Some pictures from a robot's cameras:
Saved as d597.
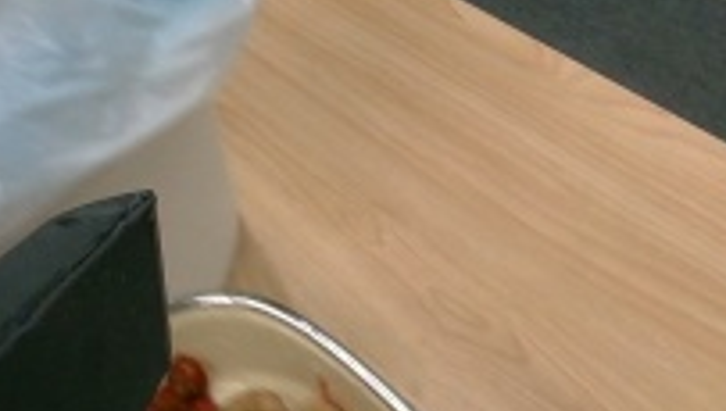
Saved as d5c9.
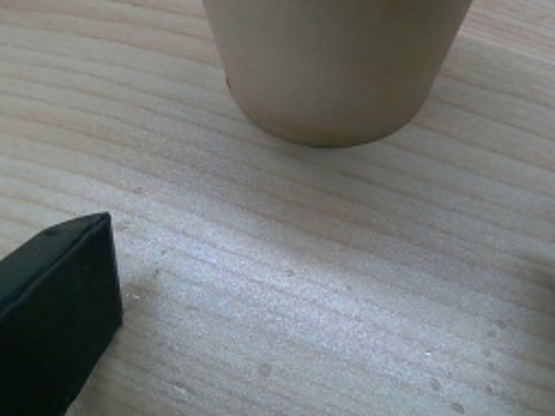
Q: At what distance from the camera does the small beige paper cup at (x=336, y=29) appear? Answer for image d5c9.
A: 7.9 centimeters
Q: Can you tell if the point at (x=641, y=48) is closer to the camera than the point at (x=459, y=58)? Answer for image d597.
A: no
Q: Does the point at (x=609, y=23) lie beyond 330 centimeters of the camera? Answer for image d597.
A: no
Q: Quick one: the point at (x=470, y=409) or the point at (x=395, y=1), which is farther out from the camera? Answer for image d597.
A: the point at (x=395, y=1)
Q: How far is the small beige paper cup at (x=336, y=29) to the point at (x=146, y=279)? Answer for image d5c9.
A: 6.4 centimeters
